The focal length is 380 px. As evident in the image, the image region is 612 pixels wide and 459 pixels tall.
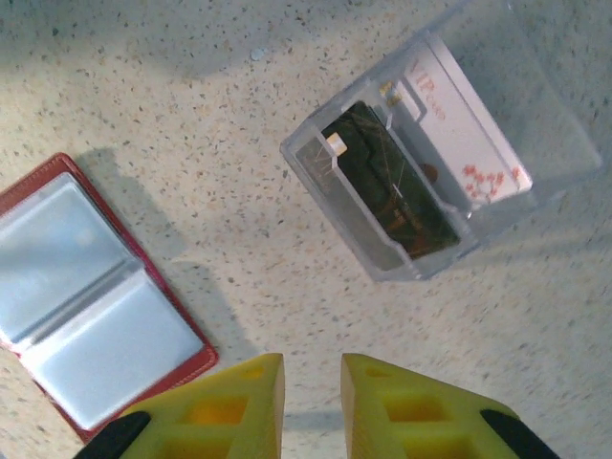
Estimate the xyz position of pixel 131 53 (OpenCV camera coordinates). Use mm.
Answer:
(-103, -106, 218)

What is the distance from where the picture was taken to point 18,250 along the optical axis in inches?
8.55

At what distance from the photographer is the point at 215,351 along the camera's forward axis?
0.24 m

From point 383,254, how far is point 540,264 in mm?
113

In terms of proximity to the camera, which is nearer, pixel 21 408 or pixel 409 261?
pixel 409 261

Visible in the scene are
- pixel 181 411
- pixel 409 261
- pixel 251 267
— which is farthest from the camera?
pixel 251 267

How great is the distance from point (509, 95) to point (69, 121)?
268 mm

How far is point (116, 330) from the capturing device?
0.23m

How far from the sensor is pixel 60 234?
0.714 feet

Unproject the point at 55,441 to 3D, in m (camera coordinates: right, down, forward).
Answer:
(-0.164, 0.136, 0.242)

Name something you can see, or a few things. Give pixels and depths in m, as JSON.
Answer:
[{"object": "holder", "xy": [86, 316], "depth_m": 0.223}]

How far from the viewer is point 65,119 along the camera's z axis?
22.0 centimetres

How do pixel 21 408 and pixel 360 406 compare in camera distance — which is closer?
pixel 360 406

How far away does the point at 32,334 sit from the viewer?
223mm

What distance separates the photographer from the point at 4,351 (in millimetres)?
234

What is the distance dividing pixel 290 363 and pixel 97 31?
0.765 ft

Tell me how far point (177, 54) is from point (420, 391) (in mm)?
224

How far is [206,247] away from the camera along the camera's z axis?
23.3 centimetres
